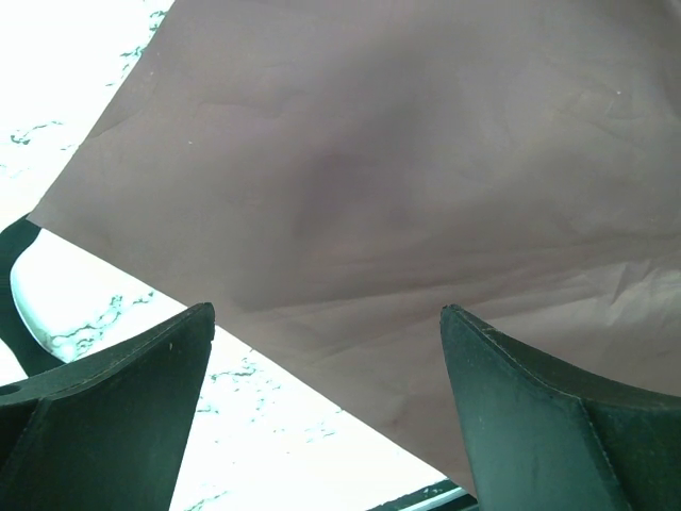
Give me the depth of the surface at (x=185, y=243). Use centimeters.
roughly 22.5 centimeters
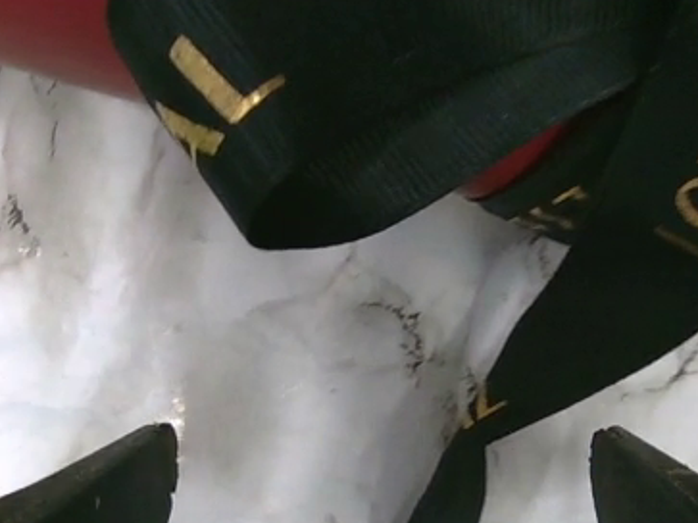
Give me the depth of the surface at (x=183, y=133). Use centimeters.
roughly 7.2 centimeters
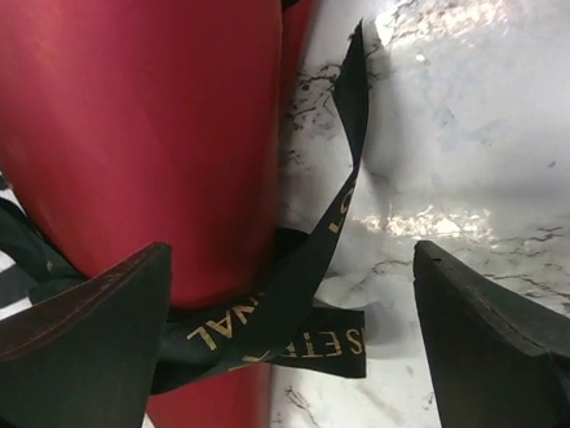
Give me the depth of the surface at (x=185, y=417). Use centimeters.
roughly 23.8 centimeters
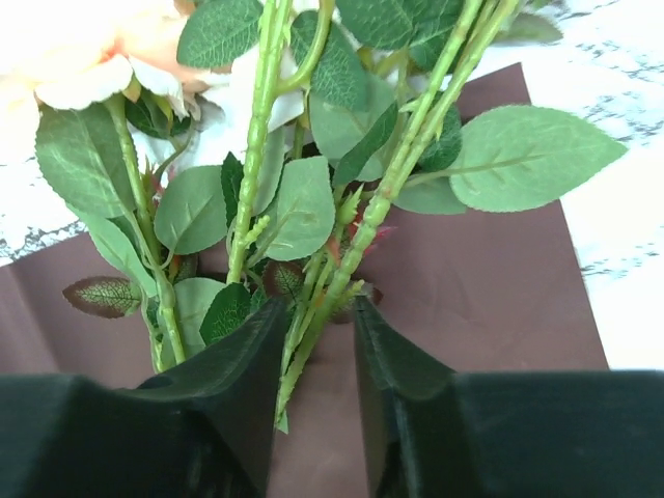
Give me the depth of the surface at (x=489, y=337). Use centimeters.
roughly 17.7 centimeters
